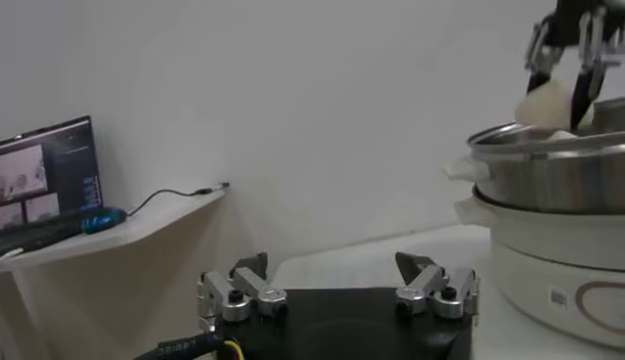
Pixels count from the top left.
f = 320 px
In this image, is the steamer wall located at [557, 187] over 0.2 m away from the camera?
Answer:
yes
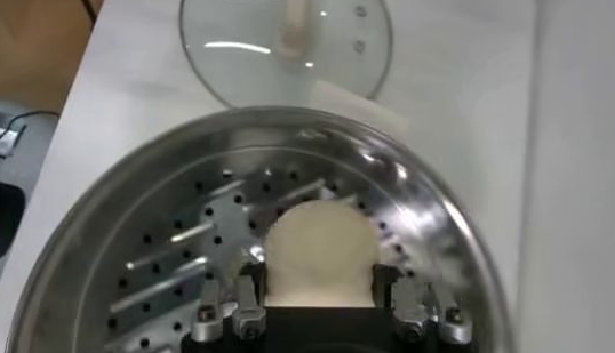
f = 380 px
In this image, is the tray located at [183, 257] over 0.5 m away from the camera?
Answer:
no
